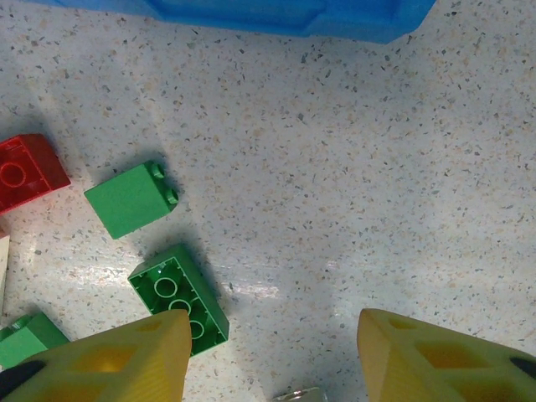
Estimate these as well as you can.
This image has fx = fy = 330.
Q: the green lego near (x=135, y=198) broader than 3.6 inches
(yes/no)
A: no
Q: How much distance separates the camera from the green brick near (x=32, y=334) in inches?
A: about 7.9 inches
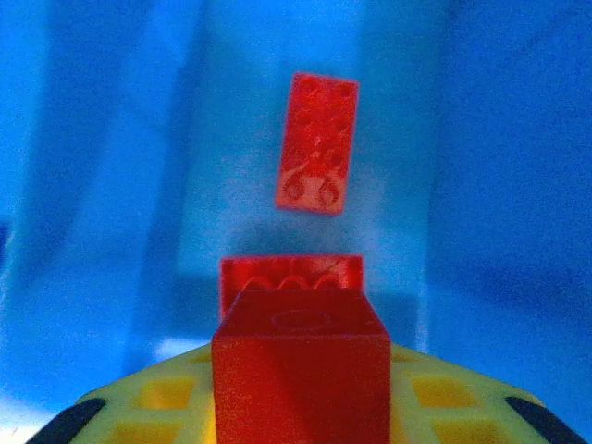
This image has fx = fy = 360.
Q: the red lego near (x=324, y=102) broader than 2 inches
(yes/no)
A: no
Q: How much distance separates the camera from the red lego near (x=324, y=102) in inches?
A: about 6.6 inches
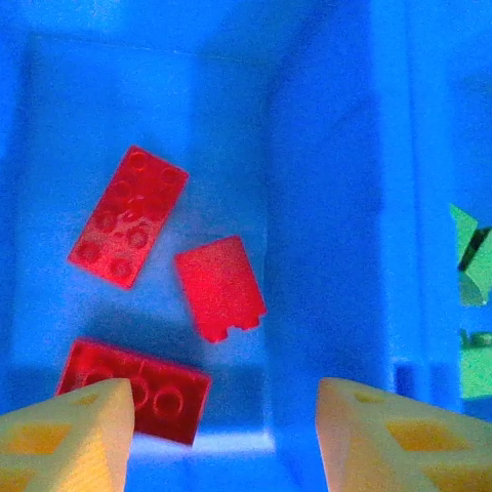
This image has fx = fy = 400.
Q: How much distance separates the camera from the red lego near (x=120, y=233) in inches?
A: about 7.3 inches
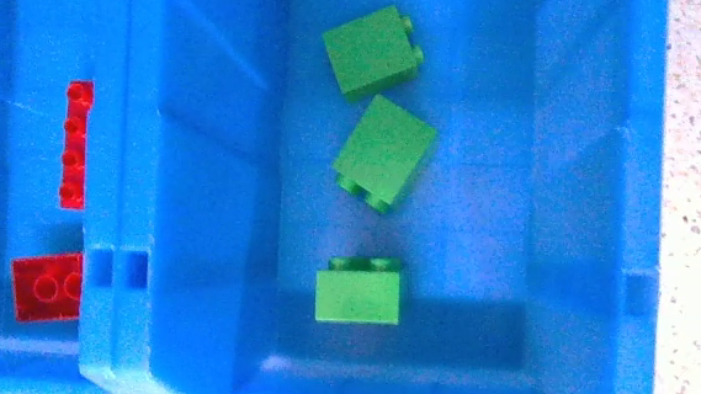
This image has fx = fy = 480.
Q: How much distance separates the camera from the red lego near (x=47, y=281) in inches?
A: about 9.2 inches
